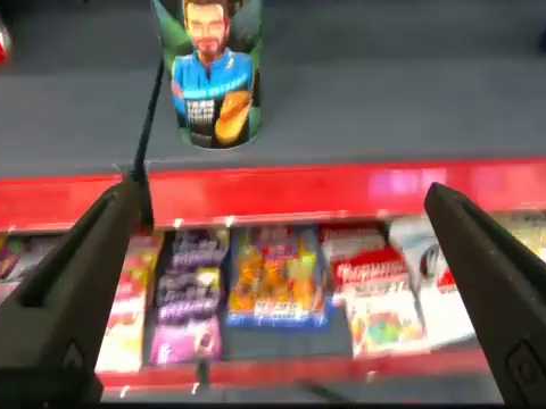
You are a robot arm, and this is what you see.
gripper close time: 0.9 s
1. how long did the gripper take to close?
0.9 s
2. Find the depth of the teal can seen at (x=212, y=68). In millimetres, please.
223mm.
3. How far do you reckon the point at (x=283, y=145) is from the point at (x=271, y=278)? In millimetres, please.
Close to 384mm.
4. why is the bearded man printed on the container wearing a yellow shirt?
he isn't, his shirt is blue
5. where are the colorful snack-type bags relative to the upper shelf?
below it, on the lower shelf
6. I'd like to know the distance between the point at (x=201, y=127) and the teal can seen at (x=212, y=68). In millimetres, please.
Roughly 45mm.
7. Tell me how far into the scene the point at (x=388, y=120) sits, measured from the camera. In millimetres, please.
It's roughly 299mm from the lens.
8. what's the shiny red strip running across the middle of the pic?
It's the front edge of a shelf.
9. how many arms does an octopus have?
An octopus has eight arms.
